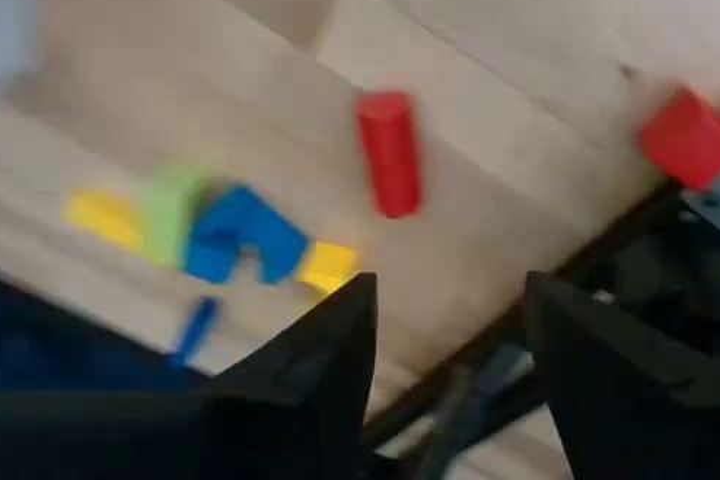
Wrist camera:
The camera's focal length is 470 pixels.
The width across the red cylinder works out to 2.8 cm.
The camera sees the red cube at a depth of 20.5 cm.
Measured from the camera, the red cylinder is 23.6 cm away.
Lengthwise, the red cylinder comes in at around 6.5 cm.
